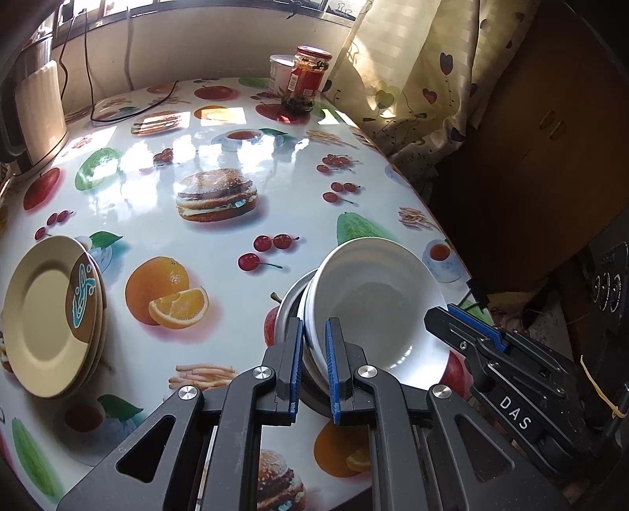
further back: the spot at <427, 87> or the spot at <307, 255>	The spot at <427, 87>
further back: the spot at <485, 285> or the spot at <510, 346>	The spot at <485, 285>
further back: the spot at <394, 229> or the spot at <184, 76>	The spot at <184, 76>
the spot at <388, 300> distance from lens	158mm
